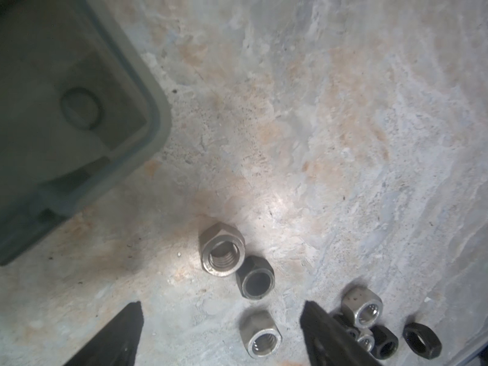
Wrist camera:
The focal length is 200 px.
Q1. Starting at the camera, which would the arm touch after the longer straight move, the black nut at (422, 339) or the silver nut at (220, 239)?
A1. the black nut

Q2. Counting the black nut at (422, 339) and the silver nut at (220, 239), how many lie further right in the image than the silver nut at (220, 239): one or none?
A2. one

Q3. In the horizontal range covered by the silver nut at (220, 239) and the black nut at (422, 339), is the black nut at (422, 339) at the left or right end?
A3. right

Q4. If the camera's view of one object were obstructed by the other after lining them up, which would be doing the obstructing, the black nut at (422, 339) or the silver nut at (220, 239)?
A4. the silver nut

